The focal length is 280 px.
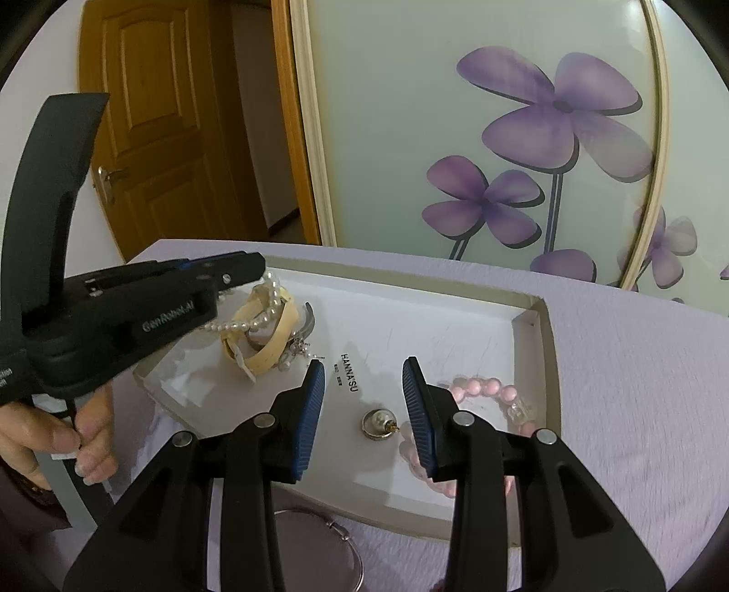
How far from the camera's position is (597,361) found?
0.557 feet

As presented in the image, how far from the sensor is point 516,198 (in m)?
0.515

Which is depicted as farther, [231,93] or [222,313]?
[231,93]

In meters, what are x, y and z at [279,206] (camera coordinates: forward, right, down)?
(2.178, -0.690, -0.733)

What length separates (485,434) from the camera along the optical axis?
0.067 metres

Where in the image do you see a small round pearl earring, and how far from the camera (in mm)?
(377, 423), 159 mm

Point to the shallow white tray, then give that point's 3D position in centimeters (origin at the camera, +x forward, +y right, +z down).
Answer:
[530, 345], at (19.1, 13.1, 4.0)

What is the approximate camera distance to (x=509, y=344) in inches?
7.87

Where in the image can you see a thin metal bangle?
(341, 534)

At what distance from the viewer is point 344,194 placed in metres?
0.655

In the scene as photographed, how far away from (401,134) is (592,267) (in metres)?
0.556

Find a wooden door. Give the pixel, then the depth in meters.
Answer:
(155, 136), 0.902 meters

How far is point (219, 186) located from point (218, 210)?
5.70 inches

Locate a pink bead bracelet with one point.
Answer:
[483, 386]

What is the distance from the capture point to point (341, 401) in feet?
0.584

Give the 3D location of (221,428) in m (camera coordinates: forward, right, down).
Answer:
(0.161, -0.099, 0.093)

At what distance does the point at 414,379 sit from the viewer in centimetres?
10.1

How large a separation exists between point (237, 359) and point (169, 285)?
110 mm

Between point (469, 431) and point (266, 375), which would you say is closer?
point (469, 431)

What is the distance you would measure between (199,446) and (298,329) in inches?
6.84

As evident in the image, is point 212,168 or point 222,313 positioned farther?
point 212,168

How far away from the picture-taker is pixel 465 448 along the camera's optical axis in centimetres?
6.6

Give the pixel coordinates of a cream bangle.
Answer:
(269, 332)
